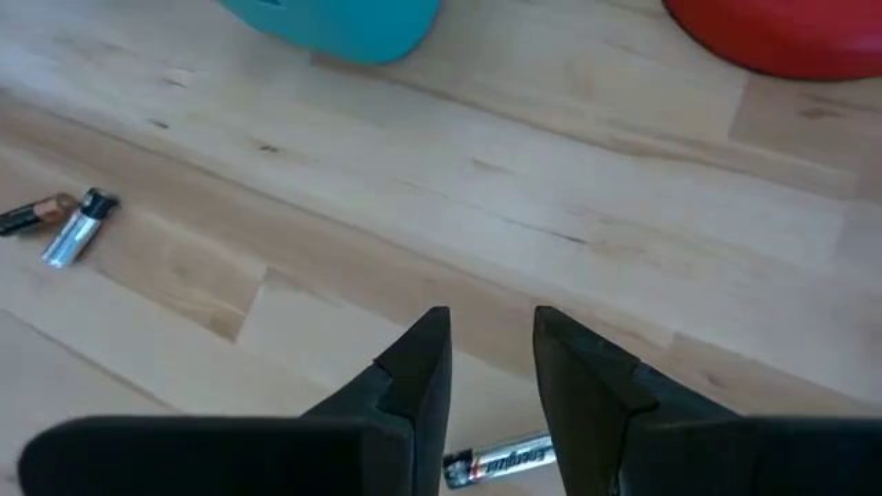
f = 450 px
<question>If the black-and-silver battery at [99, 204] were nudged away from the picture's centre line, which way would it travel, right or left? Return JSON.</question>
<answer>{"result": "left"}</answer>
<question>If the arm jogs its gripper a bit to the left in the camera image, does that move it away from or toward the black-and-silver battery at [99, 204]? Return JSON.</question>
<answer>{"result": "toward"}</answer>
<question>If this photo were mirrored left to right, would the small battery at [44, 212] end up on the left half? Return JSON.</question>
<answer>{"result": "no"}</answer>
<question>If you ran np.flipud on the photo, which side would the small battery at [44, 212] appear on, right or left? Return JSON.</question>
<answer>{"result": "left"}</answer>
